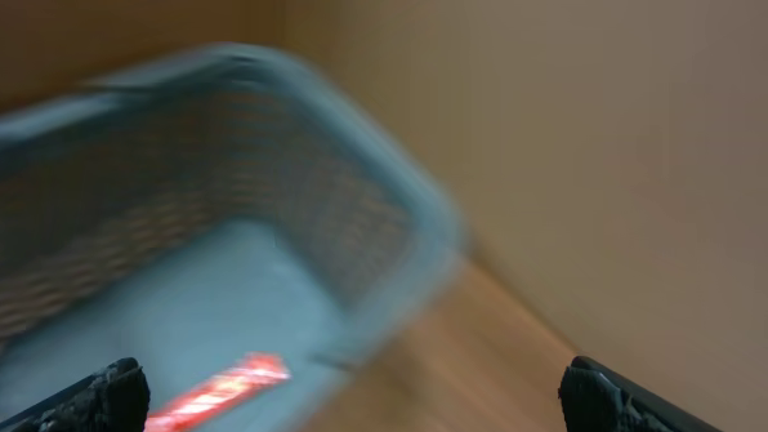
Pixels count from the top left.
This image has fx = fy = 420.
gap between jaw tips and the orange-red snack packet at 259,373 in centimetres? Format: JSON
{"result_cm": 44.2}

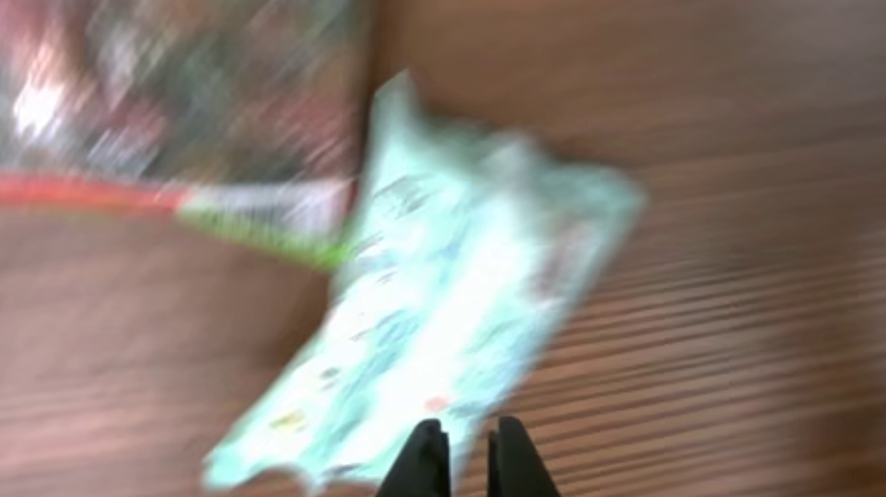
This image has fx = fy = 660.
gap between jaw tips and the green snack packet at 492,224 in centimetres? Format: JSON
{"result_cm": 10.4}

